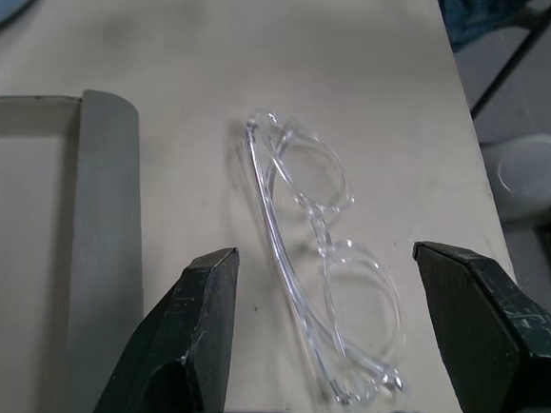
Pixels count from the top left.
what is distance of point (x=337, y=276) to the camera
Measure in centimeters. approximately 15.6 cm
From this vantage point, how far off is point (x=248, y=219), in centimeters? approximately 16.1 cm
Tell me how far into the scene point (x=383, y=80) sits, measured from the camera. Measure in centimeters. approximately 19.7 cm
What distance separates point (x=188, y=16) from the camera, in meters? approximately 0.195 m
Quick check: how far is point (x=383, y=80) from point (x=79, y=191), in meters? approximately 0.154 m
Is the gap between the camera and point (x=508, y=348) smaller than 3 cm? no
